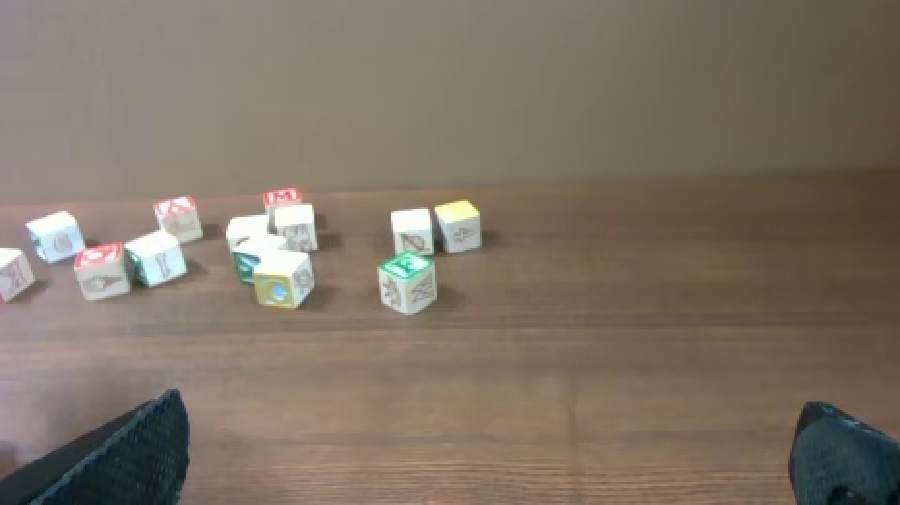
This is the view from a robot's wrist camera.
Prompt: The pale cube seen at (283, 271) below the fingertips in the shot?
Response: No.

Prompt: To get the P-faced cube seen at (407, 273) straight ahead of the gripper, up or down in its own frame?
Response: The gripper should go down.

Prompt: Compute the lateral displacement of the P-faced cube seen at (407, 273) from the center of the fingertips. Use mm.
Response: From here, 59 millimetres to the left.

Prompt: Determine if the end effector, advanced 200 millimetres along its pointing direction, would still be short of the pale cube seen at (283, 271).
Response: Yes

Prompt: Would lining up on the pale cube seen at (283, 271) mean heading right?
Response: No

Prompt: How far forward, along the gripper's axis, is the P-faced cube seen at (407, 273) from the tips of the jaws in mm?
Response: Looks like 301 millimetres.

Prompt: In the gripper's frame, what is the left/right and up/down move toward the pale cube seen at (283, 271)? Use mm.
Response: You'd move 147 millimetres to the left and 157 millimetres down.

